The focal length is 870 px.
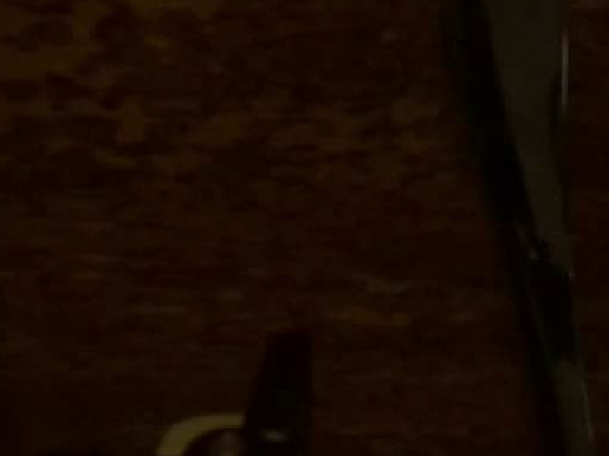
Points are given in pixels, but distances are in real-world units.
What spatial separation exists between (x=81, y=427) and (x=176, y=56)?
0.260 feet

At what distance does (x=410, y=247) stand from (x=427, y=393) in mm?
34

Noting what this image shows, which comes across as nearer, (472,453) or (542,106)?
(542,106)

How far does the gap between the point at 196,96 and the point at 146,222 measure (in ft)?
0.088

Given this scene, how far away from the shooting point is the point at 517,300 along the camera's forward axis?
0.180m

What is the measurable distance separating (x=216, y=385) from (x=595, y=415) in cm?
8.3

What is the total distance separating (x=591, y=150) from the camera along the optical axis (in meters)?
0.171

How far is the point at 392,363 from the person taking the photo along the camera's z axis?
18.3 cm

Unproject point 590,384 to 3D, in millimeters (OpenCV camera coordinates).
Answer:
(63, 35, 185)

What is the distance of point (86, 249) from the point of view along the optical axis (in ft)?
0.570

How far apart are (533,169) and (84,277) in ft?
0.300

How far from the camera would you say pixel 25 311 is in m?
0.177

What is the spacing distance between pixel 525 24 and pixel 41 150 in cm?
9.4

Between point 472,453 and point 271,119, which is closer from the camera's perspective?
point 271,119

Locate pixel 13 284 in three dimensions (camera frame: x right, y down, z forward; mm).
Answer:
(-57, 11, 175)

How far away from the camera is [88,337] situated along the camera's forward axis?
178 mm

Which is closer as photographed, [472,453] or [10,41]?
[10,41]

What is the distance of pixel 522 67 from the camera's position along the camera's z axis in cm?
16.5

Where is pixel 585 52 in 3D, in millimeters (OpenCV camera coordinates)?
(55, -34, 166)

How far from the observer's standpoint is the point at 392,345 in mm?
181

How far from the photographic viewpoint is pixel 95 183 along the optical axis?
6.70 inches
